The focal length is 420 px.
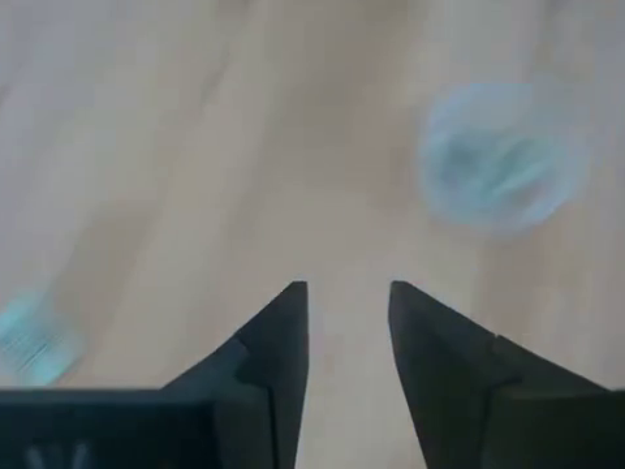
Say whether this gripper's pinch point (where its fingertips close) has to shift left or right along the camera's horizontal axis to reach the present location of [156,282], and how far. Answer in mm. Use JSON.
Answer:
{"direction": "left", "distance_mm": 114}

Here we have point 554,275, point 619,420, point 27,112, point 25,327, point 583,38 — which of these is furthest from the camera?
point 583,38

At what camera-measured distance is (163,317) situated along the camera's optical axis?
0.280m

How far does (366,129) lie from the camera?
1.127 feet

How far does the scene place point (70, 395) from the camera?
0.034m

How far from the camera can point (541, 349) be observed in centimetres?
32.0

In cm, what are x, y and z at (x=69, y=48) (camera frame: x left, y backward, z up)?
(18.8, -31.8, 14.4)

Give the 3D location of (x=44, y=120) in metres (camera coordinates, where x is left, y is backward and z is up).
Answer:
(0.196, -0.300, 0.083)

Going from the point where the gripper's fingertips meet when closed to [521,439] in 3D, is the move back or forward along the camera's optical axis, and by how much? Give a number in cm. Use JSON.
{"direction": "back", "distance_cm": 5.5}

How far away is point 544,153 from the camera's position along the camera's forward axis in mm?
366

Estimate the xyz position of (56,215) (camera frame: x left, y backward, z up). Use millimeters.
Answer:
(177, -285, 13)

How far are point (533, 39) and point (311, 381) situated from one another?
1.205 ft

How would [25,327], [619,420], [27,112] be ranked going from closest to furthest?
[619,420]
[25,327]
[27,112]

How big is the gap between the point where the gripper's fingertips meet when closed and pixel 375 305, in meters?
0.204

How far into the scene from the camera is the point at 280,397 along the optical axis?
3.38 inches

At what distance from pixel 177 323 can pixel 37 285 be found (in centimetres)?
9.5

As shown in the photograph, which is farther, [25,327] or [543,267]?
[543,267]

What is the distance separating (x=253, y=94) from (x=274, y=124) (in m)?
0.031

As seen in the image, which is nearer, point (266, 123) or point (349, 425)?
point (349, 425)

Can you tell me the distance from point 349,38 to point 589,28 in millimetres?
244

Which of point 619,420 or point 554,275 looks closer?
point 619,420

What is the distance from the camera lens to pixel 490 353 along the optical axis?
6.9 cm

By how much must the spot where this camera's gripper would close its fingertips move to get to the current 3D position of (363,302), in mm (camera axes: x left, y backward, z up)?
(-29, -196, -31)

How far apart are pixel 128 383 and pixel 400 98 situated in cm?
29.9

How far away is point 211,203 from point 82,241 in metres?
0.091

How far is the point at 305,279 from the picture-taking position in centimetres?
30.3

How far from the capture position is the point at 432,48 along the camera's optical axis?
37.6cm
